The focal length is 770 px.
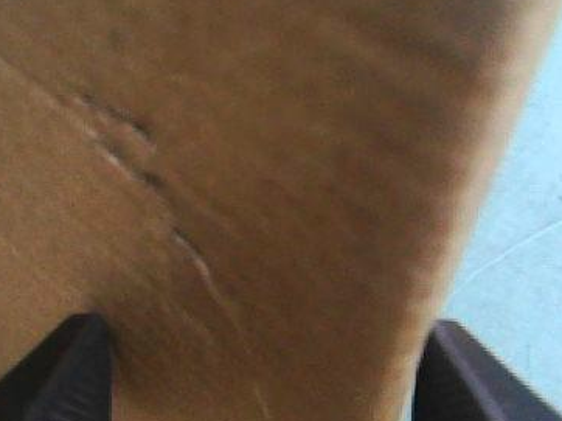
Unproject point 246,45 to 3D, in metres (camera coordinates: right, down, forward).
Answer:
(-0.003, -0.016, 0.075)

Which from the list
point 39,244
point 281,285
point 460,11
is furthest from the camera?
point 39,244

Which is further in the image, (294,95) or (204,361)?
(204,361)

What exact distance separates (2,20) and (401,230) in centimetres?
5.9

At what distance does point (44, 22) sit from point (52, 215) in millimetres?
37

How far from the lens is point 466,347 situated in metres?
0.11

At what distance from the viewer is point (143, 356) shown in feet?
0.42

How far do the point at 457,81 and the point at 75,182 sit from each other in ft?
0.21

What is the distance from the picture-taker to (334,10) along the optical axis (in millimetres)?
68

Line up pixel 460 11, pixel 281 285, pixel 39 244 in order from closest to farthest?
pixel 460 11
pixel 281 285
pixel 39 244

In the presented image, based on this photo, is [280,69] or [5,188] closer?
[280,69]

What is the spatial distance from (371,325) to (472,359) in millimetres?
24

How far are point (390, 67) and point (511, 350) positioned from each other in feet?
0.54

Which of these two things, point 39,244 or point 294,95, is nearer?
point 294,95

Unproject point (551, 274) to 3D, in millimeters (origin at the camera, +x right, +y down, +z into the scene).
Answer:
(78, 18, 227)

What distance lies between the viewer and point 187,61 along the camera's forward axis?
81 millimetres

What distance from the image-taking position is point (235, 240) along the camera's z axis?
0.09m

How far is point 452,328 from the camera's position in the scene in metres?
0.12

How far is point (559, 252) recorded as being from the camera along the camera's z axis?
0.23m

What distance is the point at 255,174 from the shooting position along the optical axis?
0.09 meters

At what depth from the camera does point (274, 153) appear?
8.2 centimetres

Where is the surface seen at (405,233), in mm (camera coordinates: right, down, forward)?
(13, 2, 78)
